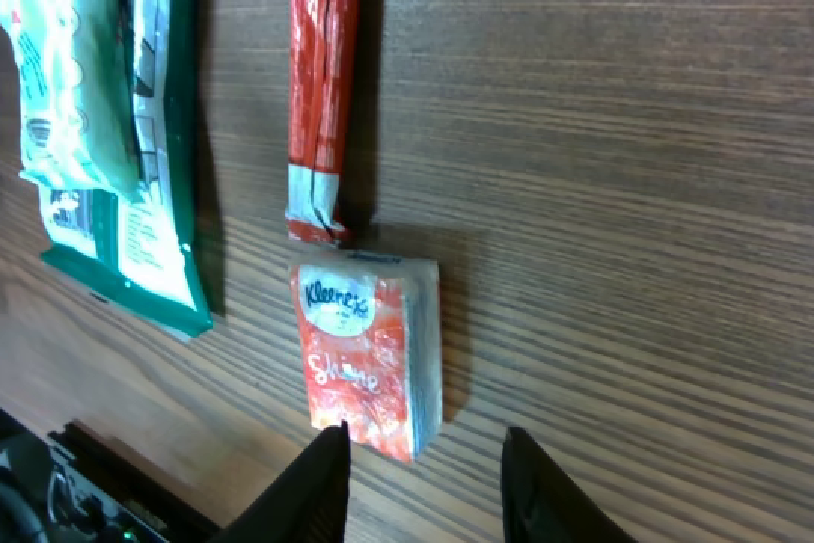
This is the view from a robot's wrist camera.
> If I tell a helper to swap the green packet near x=122, y=240 with the red stick packet near x=311, y=175, in which direction would they carry the green packet near x=122, y=240 across the image, left or right?
right
> Does the red stick packet near x=311, y=175 fall short of being as close to the camera as the green packet near x=122, y=240?
no
> The red stick packet near x=311, y=175 is not as close as the green packet near x=122, y=240 to which side edge of the photo, left or right?
left
